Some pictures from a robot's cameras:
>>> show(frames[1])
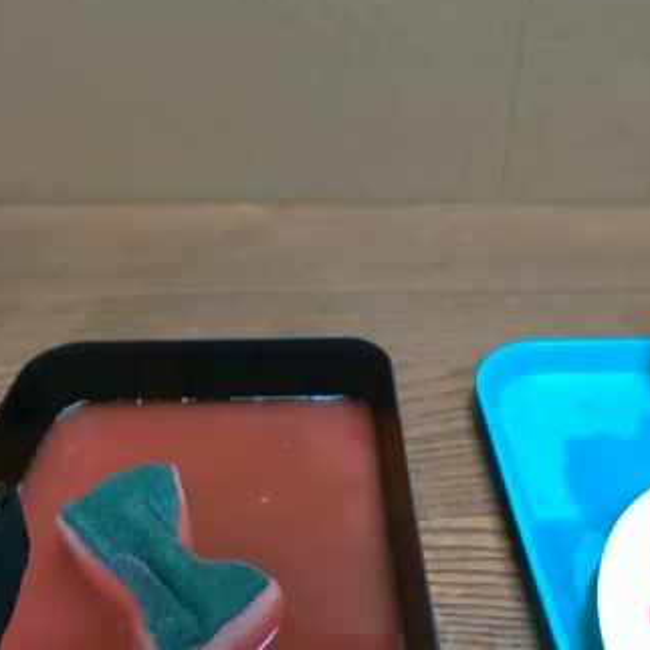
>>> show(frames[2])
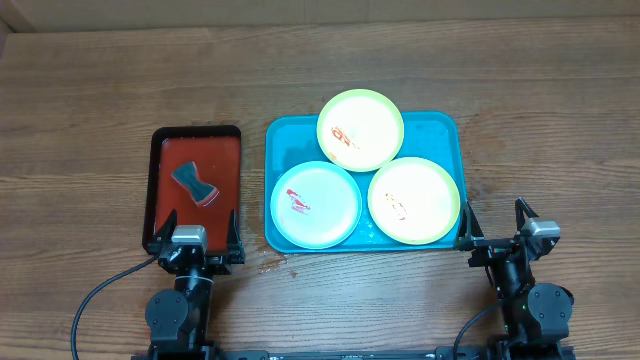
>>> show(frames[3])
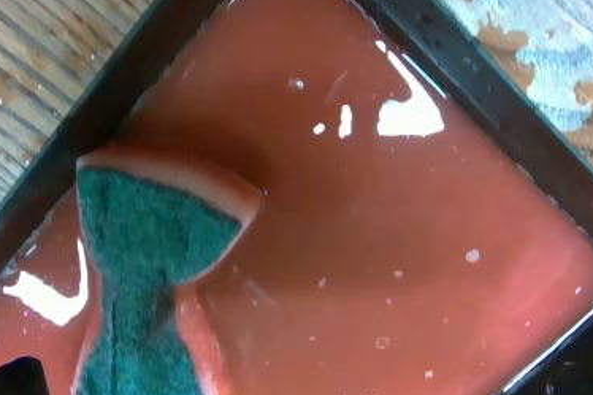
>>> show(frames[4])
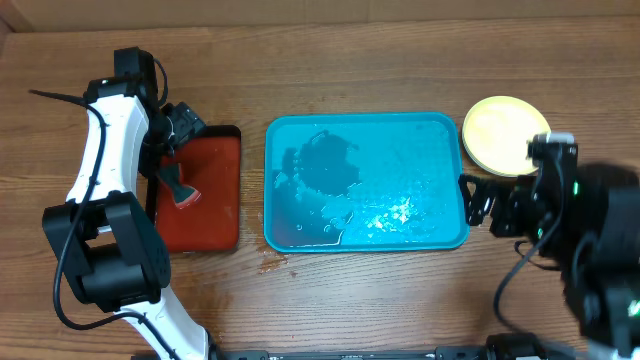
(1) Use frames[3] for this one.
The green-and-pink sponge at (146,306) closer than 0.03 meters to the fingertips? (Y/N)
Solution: N
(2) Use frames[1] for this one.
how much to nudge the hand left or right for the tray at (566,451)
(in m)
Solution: 0.113 meters to the right
